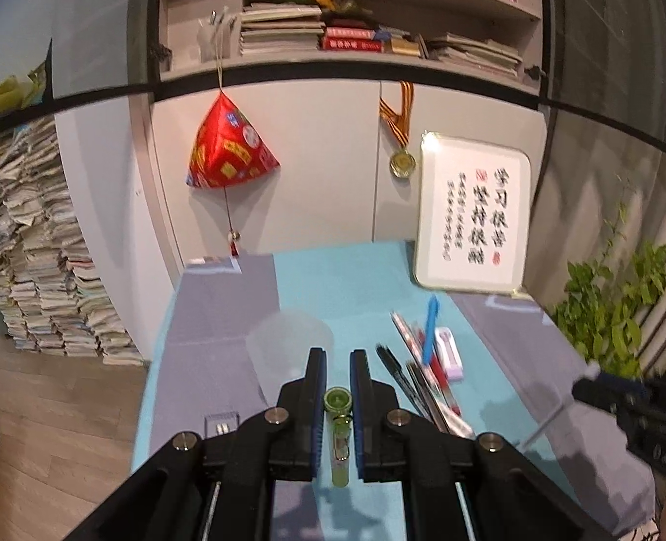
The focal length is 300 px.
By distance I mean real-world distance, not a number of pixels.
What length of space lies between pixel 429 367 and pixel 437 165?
0.958 feet

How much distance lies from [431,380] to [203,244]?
635mm

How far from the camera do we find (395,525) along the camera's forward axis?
0.592ft

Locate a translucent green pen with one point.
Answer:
[338, 439]

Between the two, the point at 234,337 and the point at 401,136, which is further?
the point at 401,136

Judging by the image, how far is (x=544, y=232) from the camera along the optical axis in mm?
833

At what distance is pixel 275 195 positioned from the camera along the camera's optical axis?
2.229 feet

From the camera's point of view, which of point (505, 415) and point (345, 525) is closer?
point (345, 525)

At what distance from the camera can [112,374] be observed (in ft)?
2.787

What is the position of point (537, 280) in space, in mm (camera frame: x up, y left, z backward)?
(-29, -737, -897)

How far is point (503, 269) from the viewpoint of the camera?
1.398 ft

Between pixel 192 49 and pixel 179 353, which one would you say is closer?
pixel 179 353

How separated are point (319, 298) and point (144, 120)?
554mm

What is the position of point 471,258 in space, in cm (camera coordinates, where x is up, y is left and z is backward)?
(2.0, -21.6, -43.0)

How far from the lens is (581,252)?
665 mm

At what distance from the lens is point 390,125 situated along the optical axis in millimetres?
609

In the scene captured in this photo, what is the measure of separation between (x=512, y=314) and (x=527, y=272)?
0.703 m

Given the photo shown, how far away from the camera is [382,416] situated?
0.077m
